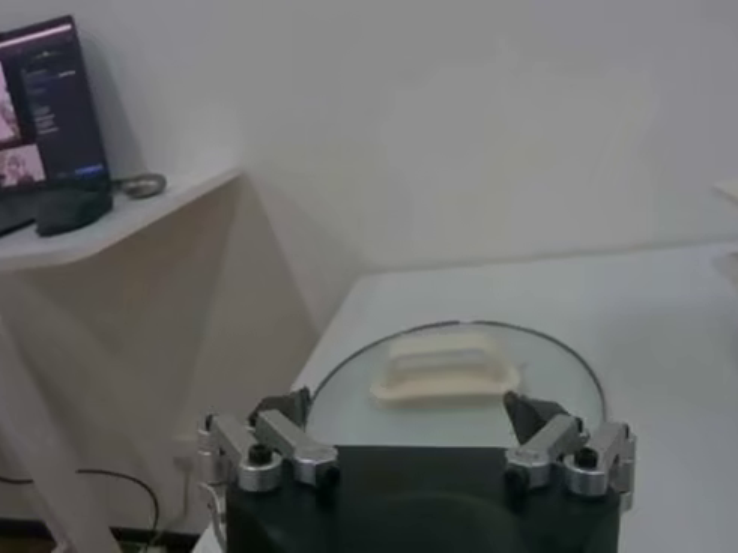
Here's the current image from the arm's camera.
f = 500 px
Find the real distance, not the image one, between the spot at pixel (x=372, y=191) and the spot at pixel (x=696, y=172). Use mm. Answer in JSON.

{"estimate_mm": 435}

Which is more close to camera, the spot at pixel (x=98, y=277) or the spot at pixel (x=353, y=179)? Answer in JSON.

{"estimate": "spot at pixel (x=353, y=179)"}

What's the depth to the spot at pixel (x=372, y=191) (mm)? Answer in JSON.

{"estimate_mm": 737}

Find the distance between the laptop at pixel (x=12, y=105) and the camera. Use mm. Answer in JSON.

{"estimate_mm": 795}

Which would the camera see as farther away: the spot at pixel (x=179, y=117) or the spot at pixel (x=696, y=172)? Answer in JSON.

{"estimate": "spot at pixel (x=179, y=117)"}

